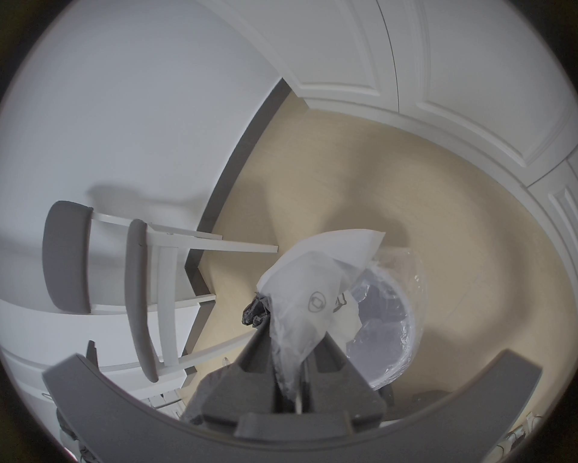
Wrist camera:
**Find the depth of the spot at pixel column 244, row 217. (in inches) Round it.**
Looks like 28 inches.

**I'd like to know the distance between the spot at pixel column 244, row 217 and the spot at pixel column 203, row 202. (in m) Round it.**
Looks like 0.24 meters.

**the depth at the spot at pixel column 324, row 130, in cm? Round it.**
52 centimeters or so.

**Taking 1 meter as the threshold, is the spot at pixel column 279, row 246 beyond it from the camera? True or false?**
false

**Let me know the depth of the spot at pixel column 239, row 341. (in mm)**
Around 442 millimeters.

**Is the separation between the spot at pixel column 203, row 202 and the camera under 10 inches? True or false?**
false

